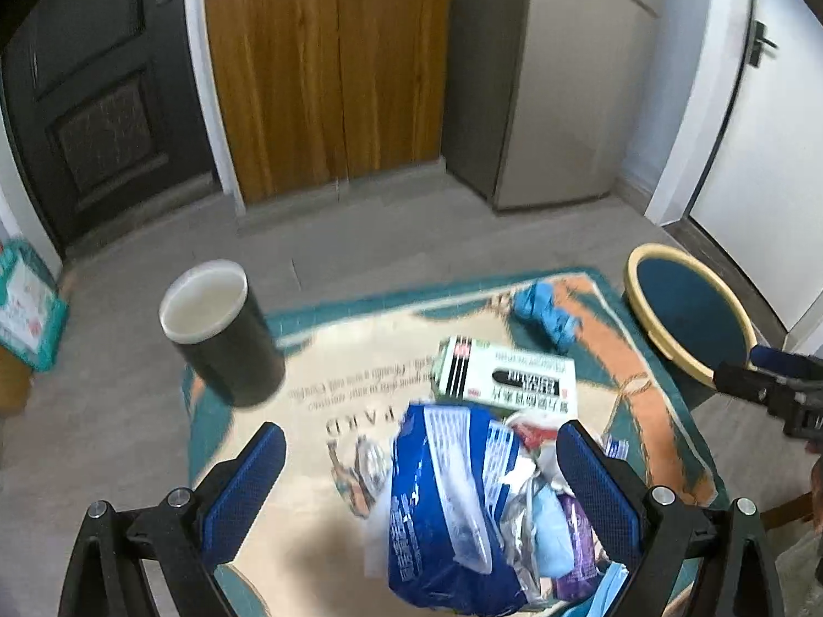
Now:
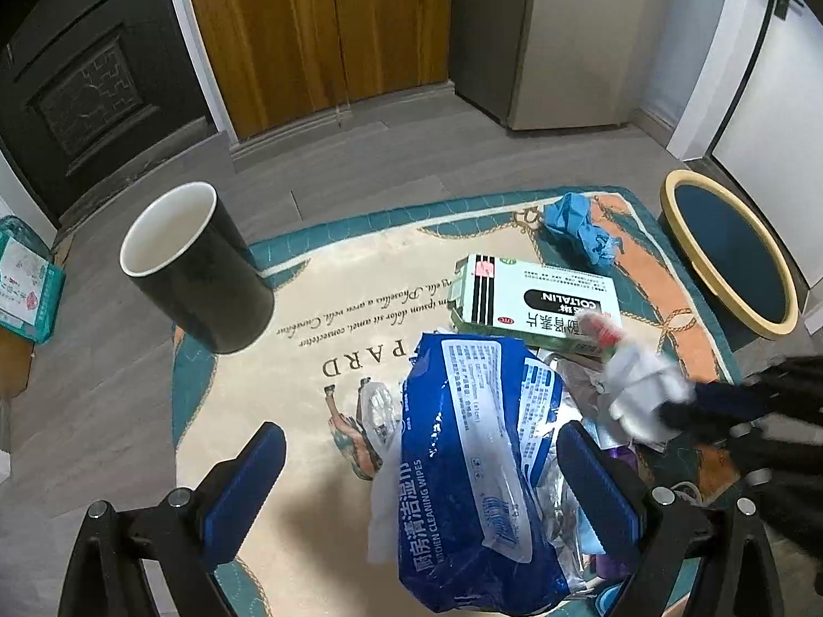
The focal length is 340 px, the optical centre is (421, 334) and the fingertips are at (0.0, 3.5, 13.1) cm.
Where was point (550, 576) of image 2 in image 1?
[511, 589]
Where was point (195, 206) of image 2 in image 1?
[227, 287]
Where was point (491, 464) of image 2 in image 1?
[460, 501]
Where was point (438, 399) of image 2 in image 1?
[420, 452]
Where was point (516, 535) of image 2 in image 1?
[479, 553]
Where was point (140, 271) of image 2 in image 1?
[180, 337]
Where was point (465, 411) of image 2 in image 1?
[440, 461]
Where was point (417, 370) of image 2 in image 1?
[404, 431]
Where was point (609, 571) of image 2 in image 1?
[572, 593]
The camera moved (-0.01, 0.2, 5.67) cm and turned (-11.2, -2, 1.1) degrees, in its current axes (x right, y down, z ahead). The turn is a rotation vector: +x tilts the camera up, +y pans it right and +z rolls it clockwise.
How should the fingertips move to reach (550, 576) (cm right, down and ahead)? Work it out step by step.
Same point in image 1: (511, 589)
Lens distortion: too large to triangulate
Depth by eye: about 12.1 cm
Right of the camera: about 6.1 cm
Down from the camera: about 11.4 cm
Offset = (right, down, depth) - fingertips = (6.1, 11.4, 12.1) - (0.0, 3.5, 13.1) = (6.1, 7.9, -1.0) cm
Would the fingertips close on that exact spot? no
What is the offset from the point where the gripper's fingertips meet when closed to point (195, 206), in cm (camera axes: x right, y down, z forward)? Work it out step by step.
Same point in image 1: (227, 287)
Lens distortion: too large to triangulate
Depth by eye: about 17.8 cm
Right of the camera: about -15.1 cm
Down from the camera: about -8.6 cm
Offset = (right, down, depth) - fingertips = (-15.1, -8.6, 17.8) - (0.0, 3.5, 13.1) = (-15.1, -12.1, 4.7) cm
Would the fingertips close on that exact spot? no
